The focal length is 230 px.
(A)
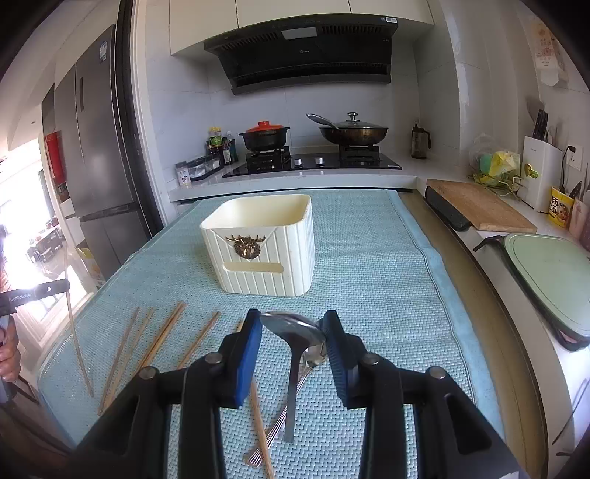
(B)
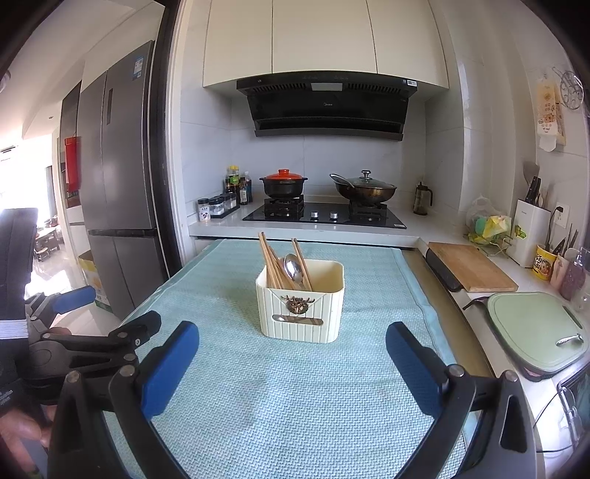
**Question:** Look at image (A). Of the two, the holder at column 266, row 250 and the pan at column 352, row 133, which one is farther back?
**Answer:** The pan, it's more distant.

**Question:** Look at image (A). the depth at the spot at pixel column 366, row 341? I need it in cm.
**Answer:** I'd say 27.1 centimeters.

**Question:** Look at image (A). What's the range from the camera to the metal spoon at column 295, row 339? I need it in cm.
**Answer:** That's 10.8 centimeters.

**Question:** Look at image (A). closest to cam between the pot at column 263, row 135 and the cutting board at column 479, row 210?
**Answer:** The cutting board is closer to the camera.

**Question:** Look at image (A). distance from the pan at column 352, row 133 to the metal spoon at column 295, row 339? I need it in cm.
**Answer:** Best guess: 91.9 centimeters.

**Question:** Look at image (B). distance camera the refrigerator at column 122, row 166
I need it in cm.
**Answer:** Roughly 88.2 centimeters from the viewpoint.

